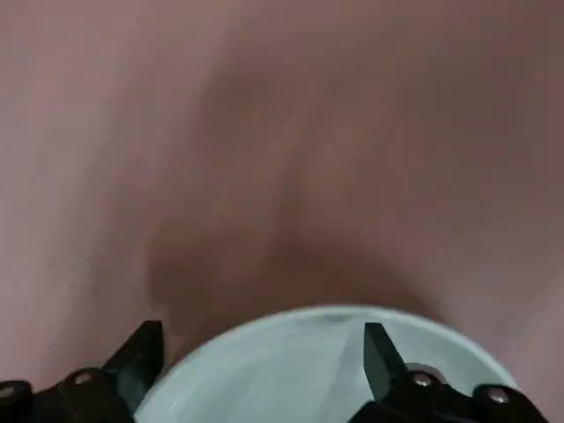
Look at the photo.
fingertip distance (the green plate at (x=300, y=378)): 3 centimeters
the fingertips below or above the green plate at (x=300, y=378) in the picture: above
